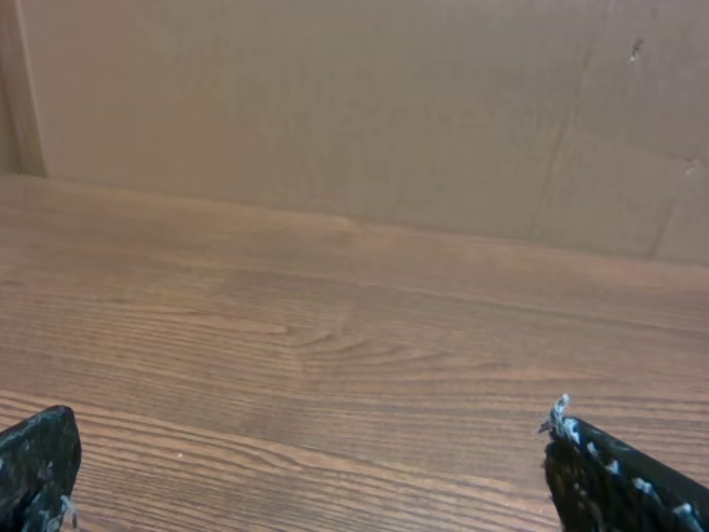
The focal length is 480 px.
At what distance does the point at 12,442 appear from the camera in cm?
7.2

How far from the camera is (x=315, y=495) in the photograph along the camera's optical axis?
275 millimetres

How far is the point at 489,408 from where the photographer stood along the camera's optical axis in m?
0.35

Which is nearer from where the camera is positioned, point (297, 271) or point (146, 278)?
point (146, 278)

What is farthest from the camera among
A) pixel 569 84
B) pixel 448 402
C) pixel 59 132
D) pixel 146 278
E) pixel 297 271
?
pixel 59 132

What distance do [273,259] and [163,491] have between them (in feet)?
0.94

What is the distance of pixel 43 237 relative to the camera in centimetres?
50.7

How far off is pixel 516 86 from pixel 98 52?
505 millimetres

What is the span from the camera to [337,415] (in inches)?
13.02

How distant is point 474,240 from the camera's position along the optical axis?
23.93 inches

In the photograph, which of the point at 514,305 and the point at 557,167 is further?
the point at 557,167

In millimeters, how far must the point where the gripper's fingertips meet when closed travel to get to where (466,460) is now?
246

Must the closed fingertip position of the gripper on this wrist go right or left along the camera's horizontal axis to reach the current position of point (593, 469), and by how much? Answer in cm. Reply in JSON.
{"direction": "right", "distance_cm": 4.8}

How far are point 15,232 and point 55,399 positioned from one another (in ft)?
0.97

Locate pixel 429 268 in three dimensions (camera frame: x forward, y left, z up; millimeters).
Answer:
(533, -80, -3)

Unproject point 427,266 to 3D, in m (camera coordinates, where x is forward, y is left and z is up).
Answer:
(0.536, -0.079, -0.001)

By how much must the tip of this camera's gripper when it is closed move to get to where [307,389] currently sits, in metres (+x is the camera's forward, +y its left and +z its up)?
(0.254, 0.027, -0.056)

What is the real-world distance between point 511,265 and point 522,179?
110 millimetres

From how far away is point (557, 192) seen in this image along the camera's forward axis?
594 millimetres

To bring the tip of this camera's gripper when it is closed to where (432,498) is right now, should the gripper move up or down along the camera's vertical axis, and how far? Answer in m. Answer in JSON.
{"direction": "down", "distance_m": 0.102}

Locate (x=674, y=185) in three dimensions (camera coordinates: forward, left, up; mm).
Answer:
(576, -367, 93)

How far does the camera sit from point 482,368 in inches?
15.43

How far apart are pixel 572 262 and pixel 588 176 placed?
0.10m

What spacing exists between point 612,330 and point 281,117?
0.43m

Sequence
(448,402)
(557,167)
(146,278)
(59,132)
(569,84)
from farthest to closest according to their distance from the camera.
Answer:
(59,132)
(557,167)
(569,84)
(146,278)
(448,402)

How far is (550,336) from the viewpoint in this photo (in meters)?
0.44

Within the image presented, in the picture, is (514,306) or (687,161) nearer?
(514,306)
